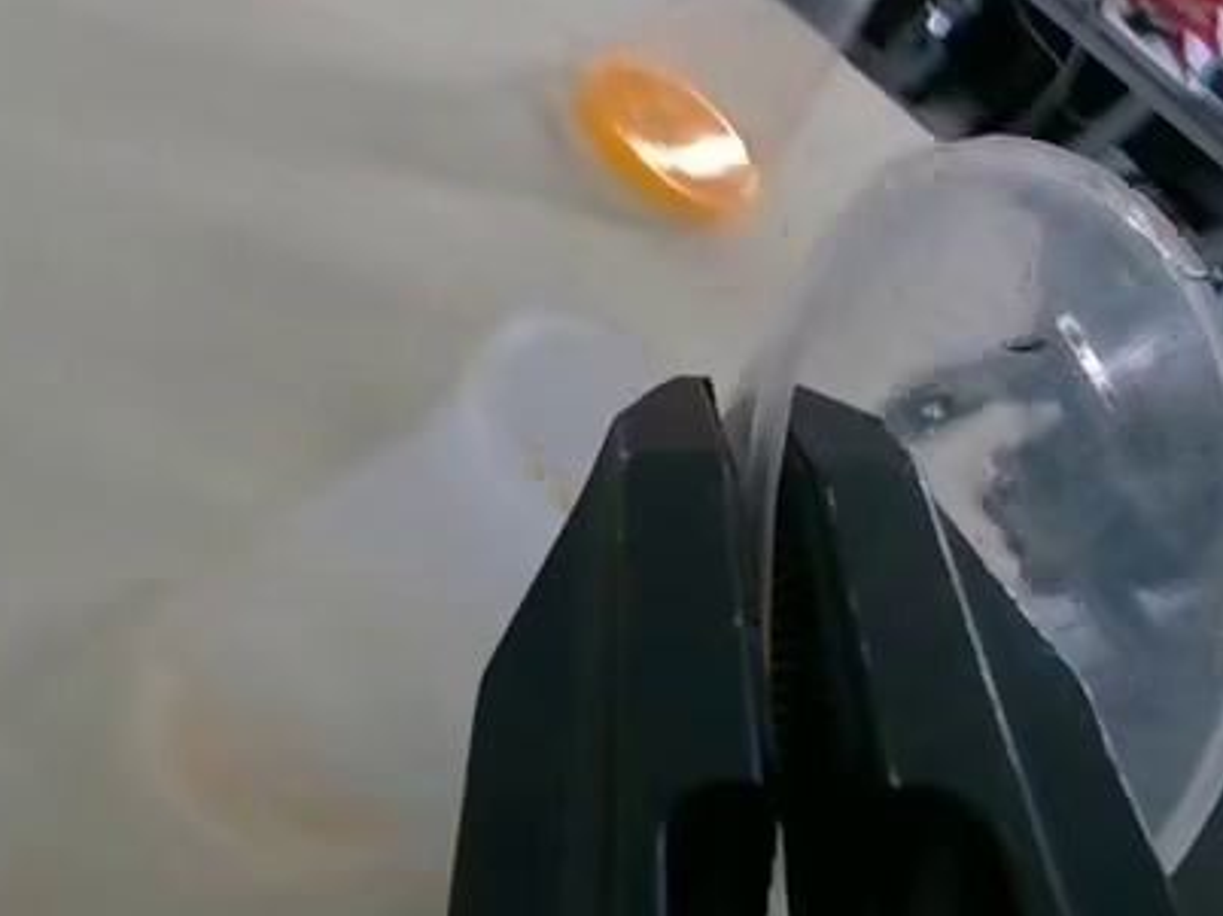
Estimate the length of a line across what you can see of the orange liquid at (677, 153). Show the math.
Real size: about 9.3 cm
Edges: (585, 71), (740, 209)
Size in the image = sqrt((740 - 585)^2 + (209 - 71)^2) = 208 px
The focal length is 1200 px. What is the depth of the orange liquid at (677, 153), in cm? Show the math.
Depth = focal length * real size / size in the image = 1200 * 9.3 / 208 = 53.7 cm
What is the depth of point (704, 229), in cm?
53.0
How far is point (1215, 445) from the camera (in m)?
0.15
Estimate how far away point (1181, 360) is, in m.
0.15
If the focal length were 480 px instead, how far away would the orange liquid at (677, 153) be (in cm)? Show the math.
Depth = focal length * real size / size in the image = 480 * 9.3 / 208 = 21.5 cm
